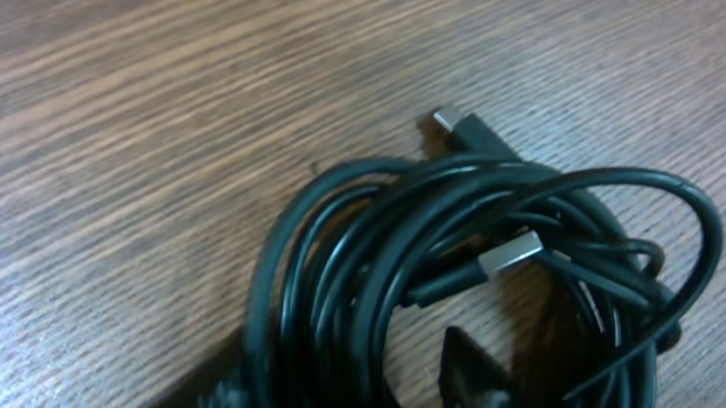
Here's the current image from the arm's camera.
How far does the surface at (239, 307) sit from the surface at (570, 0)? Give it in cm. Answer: 13.8cm
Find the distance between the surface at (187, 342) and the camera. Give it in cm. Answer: 9.8cm
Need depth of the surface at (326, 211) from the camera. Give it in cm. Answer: 10.4cm
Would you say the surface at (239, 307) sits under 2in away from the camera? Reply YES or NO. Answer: NO
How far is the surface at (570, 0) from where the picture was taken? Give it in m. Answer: 0.140m
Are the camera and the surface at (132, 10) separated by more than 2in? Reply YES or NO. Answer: YES
